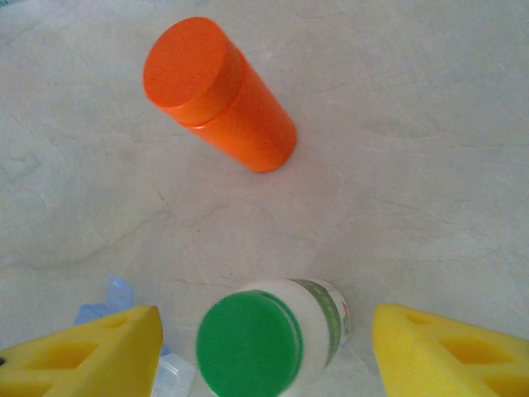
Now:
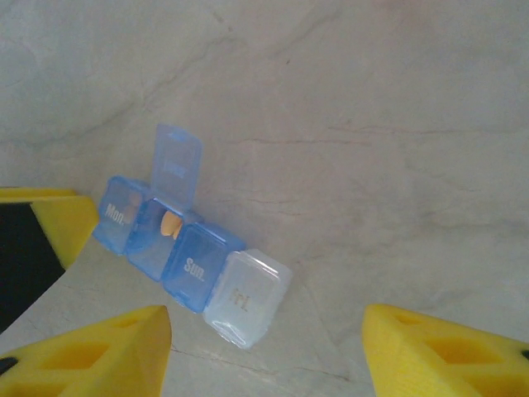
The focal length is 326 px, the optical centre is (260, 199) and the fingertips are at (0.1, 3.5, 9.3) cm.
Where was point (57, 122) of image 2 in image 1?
[55, 254]
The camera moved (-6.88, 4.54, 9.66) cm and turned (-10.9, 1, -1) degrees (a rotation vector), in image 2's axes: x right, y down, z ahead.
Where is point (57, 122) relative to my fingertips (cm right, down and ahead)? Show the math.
Same point in image 1: (55, 254)
Lens distortion: small
With the camera's turn undone = (55, 254) rotated by (10.9, -1, 1) degrees = (49, 188)
Disparity in y = 188 - 122 = 66 px
Pixels from centre = 188 - 199 = -11 px
Depth = (focal length × move down - pixels from centre × move ahead) / disparity = (326 × 4.54 - (-11) × 9.66) / 66 = (1480.04 - (-106.26)) / 66 = 1586.3 / 66 = 24.0 cm
Right of the camera ≈ -15.1 cm
Down from the camera ≈ -5.8 cm
Offset = (right, down, depth) - fingertips = (-15.1, -5.8, 24.0) - (0.1, 3.5, 9.3) = (-15.2, -9.3, 14.7) cm
Would closing now pinch that exact spot? no
